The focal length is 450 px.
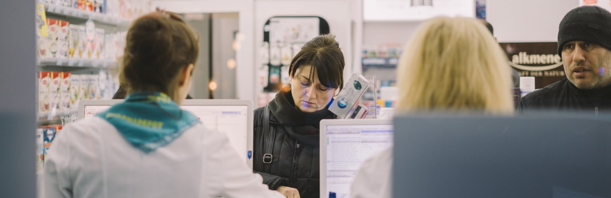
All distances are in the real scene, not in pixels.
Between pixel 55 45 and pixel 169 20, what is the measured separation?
255 centimetres

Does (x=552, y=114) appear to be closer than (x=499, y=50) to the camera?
Yes

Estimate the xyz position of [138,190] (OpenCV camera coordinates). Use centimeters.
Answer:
(-42, 23, 113)

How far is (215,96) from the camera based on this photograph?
572cm

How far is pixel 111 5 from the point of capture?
404cm

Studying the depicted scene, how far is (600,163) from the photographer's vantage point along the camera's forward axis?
927 mm

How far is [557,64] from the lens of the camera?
312cm

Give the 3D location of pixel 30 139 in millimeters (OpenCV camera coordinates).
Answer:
(-565, 83, 916)

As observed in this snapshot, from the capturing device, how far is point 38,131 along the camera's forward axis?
120 inches

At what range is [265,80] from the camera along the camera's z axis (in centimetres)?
537

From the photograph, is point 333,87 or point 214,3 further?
point 214,3

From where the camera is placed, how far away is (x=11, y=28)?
0.91 meters

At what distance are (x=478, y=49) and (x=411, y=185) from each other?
1.24 feet

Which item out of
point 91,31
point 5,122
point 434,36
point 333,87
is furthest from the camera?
point 91,31

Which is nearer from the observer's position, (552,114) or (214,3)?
(552,114)

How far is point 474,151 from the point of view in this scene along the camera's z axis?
0.91 metres

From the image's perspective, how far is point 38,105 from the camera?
124 inches

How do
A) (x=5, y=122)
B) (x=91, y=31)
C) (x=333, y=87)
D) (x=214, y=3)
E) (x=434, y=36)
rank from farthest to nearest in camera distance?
(x=214, y=3) > (x=91, y=31) > (x=333, y=87) > (x=434, y=36) > (x=5, y=122)

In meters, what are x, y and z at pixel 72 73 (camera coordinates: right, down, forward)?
(-1.99, -0.22, 3.82)

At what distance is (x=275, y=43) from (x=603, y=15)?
11.6 feet

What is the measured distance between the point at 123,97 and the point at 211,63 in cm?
329

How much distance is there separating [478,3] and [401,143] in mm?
4543

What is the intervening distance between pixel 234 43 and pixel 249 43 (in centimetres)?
23
